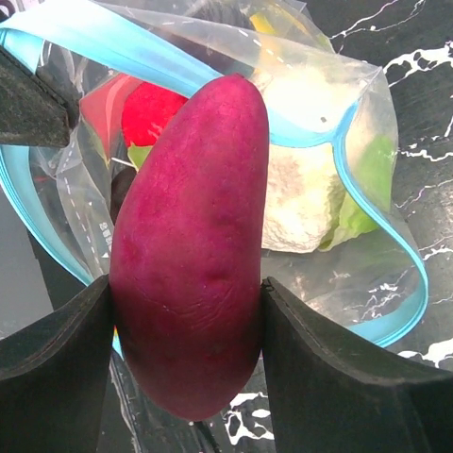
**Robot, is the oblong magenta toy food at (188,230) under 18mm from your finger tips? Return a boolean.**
False

